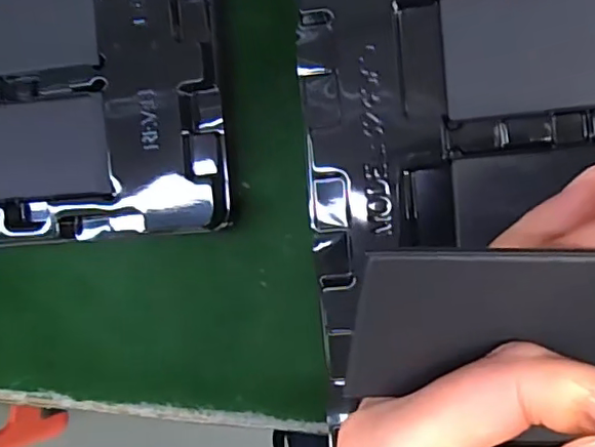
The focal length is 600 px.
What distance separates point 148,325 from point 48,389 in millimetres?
70

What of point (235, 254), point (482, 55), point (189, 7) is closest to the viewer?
point (482, 55)

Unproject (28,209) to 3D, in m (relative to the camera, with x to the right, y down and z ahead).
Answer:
(-0.137, -0.007, 0.308)

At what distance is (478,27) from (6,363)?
292 mm

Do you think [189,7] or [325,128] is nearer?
[325,128]

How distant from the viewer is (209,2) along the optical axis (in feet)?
0.918

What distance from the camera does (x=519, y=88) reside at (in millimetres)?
222

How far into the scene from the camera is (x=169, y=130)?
0.279 meters

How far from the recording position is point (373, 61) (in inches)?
8.91

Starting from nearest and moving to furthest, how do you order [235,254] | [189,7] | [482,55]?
[482,55], [189,7], [235,254]

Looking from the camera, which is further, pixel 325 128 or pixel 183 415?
pixel 183 415

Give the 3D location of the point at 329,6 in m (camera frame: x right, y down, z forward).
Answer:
(0.013, -0.083, 0.226)

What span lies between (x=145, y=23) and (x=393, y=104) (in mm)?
127

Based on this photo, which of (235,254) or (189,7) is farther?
(235,254)

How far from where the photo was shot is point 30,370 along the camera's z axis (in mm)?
330

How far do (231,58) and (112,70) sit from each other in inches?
2.21

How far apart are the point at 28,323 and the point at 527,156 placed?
267mm

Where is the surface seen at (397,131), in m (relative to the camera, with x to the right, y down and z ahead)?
(0.038, -0.035, 0.227)

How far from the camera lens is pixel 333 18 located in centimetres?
22.8

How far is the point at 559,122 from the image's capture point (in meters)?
0.221

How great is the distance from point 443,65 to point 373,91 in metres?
0.028

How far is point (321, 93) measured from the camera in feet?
0.769

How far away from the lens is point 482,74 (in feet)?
0.735
